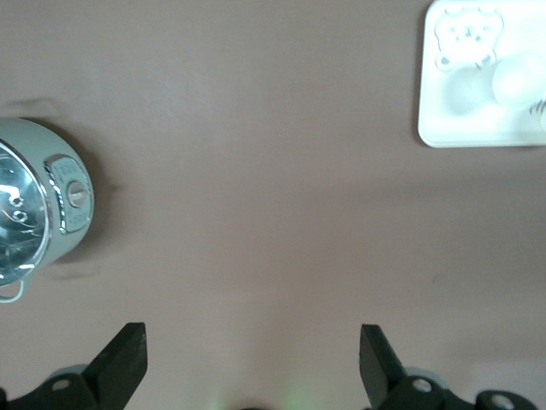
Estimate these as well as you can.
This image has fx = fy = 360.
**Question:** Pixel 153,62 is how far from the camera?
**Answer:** 23.0 in

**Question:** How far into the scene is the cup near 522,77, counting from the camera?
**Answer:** 20.5 in

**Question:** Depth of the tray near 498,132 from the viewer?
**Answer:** 23.1 in

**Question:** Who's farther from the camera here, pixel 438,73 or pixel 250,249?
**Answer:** pixel 250,249

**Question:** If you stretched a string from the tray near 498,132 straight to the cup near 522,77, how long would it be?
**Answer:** 3.7 in

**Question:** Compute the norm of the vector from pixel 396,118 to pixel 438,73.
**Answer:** 3.6 in

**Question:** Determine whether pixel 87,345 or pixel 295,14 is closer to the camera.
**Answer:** pixel 295,14

